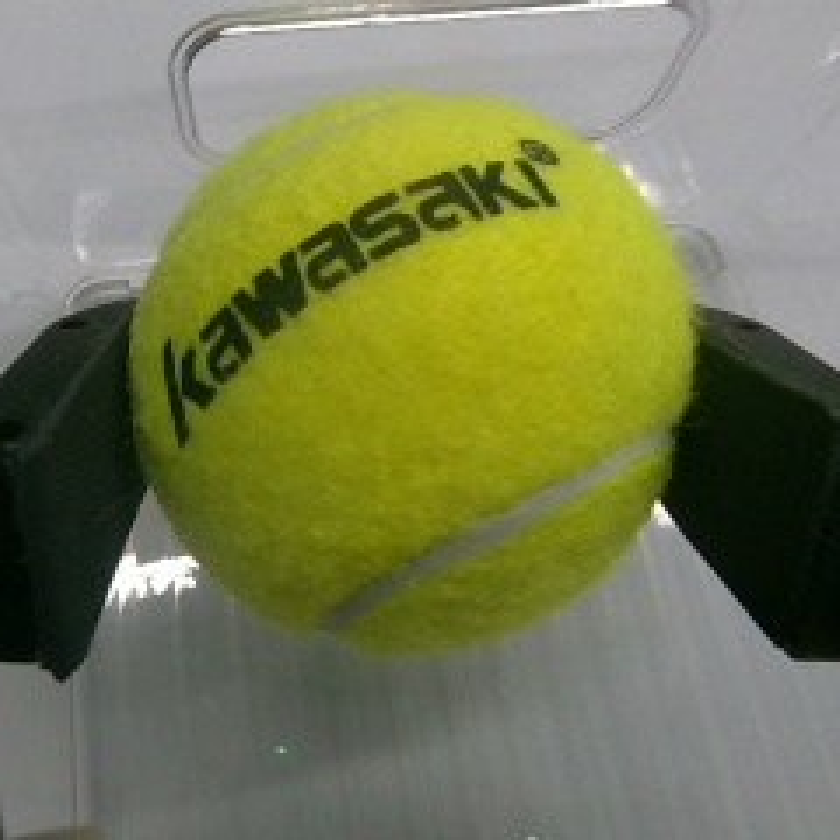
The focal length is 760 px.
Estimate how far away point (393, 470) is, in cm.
6.1
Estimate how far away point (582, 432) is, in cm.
6.2
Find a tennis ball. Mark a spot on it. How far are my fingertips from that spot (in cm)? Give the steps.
Where the fingertips would meet: pixel (383, 387), depth ≈ 10.8 cm
Tennis ball: pixel (414, 348), depth ≈ 5.9 cm
Ahead = object depth − fingertip depth = 5.9 − 10.8 = -4.9 cm
Right of the fingertips ≈ 0.0 cm
Down from the fingertips ≈ -0.1 cm
Straight-line distance = √(ahead² + right² + down²) = √((-4.9)² + 0.0² + (-0.1)²) = 4.9 cm
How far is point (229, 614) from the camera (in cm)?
13.6
